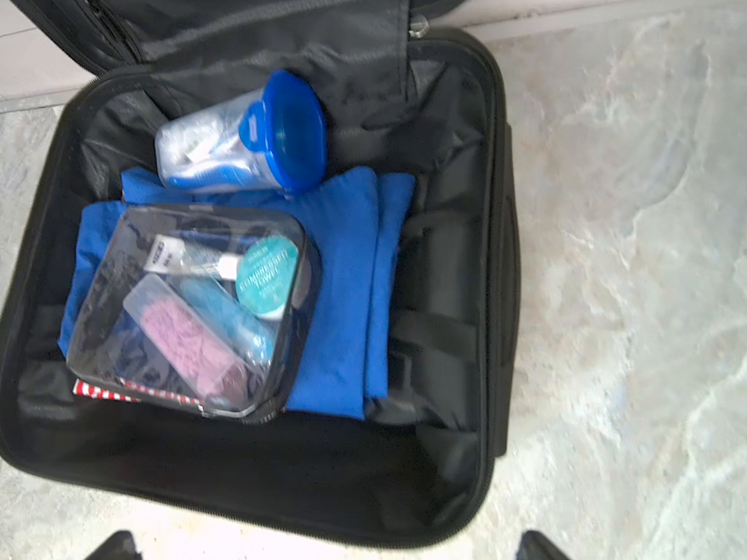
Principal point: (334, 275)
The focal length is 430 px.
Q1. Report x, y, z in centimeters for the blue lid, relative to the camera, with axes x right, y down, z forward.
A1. [-2.1, -15.5, 33.8]

